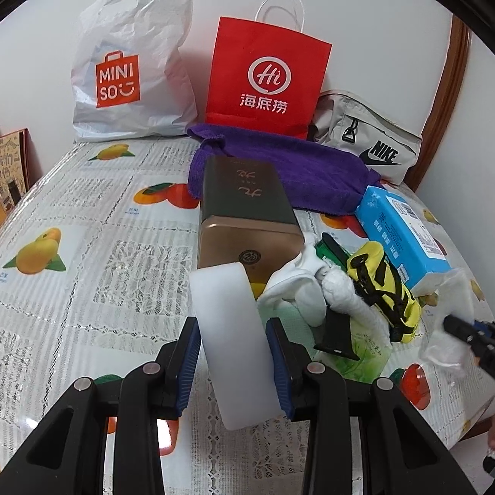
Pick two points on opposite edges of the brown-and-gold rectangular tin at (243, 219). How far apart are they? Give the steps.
Actual size ~ 7.6 cm
Opposite edges: (201, 215), (299, 225)
Size in pixels = sqrt((299 - 201)**2 + (225 - 215)**2) = 99 px
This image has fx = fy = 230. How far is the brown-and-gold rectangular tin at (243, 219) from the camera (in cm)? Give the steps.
Depth = focal length * actual size / size in pixels = 230 * 7.6 / 99 = 17.7 cm
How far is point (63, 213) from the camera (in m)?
0.223
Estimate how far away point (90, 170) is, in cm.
29.2
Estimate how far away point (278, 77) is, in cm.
34.4
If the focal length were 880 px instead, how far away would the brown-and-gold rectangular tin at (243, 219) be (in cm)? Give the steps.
Depth = focal length * actual size / size in pixels = 880 * 7.6 / 99 = 67.6 cm
